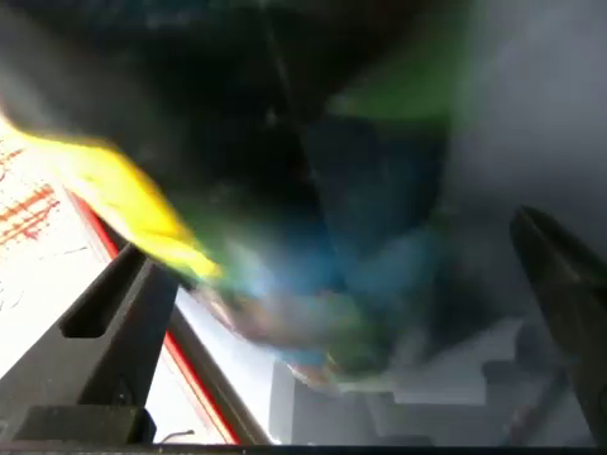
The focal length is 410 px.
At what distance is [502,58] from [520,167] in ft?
0.270

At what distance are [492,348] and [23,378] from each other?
0.520ft

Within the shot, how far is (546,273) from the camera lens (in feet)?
0.325

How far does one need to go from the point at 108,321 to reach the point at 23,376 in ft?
0.059

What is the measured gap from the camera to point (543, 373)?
0.522 ft

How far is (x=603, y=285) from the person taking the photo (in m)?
0.084

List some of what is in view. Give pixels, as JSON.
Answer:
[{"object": "can", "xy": [314, 215]}]

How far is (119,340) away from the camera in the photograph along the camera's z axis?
0.259 feet

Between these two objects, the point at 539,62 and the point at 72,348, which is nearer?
the point at 72,348

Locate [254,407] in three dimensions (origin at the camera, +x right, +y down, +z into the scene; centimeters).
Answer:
(-2.0, 7.5, 17.4)

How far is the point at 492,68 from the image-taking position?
0.247m

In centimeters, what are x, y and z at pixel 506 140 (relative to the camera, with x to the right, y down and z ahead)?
(11.2, -4.8, 22.2)

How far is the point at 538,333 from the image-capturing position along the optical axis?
166mm

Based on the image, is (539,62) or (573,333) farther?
(539,62)

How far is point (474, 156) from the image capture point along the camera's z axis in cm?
22.0

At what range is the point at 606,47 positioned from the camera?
242 millimetres

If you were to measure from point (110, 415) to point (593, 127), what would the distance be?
0.842 ft

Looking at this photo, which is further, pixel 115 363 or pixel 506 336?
pixel 506 336
